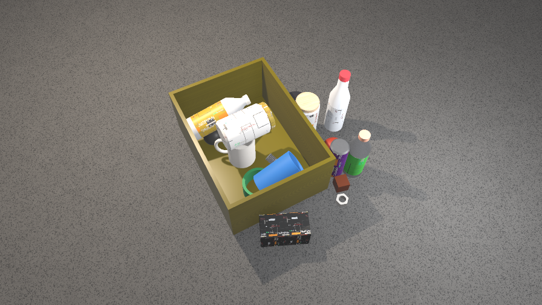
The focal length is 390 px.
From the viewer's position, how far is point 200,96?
116.7cm

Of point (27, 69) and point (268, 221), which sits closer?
point (268, 221)

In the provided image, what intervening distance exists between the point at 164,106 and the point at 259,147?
1.153 ft

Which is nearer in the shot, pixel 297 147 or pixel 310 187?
pixel 310 187

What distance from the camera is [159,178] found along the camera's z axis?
3.791 feet

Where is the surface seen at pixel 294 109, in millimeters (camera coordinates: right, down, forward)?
(65, -120, 1094)

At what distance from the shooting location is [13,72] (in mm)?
1367

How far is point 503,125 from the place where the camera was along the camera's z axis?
1264 millimetres

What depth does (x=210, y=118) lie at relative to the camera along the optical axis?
1.115 metres

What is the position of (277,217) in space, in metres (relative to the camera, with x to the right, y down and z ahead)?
(0.018, 0.168, 1.019)

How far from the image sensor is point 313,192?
110.9cm

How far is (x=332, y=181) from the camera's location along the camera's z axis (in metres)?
1.154

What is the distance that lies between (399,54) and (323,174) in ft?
2.139

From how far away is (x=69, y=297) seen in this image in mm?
979

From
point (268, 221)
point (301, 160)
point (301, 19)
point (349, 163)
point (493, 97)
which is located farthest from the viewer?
point (301, 19)

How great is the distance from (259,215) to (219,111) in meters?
0.316

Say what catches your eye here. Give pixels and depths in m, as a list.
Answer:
- jar (245,125): 1.024 m
- bottle (215,113): 1.116 m
- can (340,154): 1.049 m

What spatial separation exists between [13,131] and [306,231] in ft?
3.169
